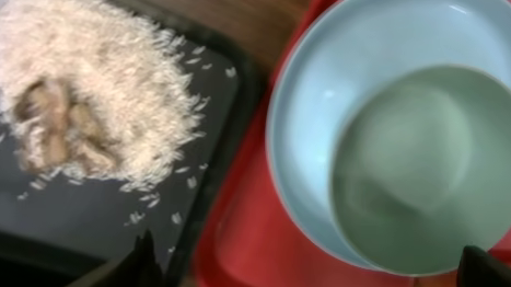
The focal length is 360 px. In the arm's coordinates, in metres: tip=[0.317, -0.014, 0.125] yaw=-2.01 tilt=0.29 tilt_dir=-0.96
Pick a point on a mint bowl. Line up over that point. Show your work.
Mint bowl: at (429, 172)
Spot straight below the gripper: (278, 155)
Error right in the image ≈ 0.102 m
Error up in the image ≈ -0.018 m
Image right, in the arm's axes = (cos(yaw), sin(yaw)) = (cos(-2.01), sin(-2.01)) = (-0.425, -0.905)
Image up, in the arm's axes = (-sin(yaw), cos(yaw)) = (0.905, -0.425)
Move = error right × image right + error up × image up = 0.102 × (-0.425, -0.905) + (-0.018) × (0.905, -0.425) = (-0.060, -0.085) m
Target = tip + move = (0.317, -0.014) + (-0.060, -0.085) = (0.257, -0.099) m
Distance to move = √((-0.060)² + (-0.085)²) = 0.104 m
Already lined up (within 0.02 m)? 0.104 ≥ 0.02, so no
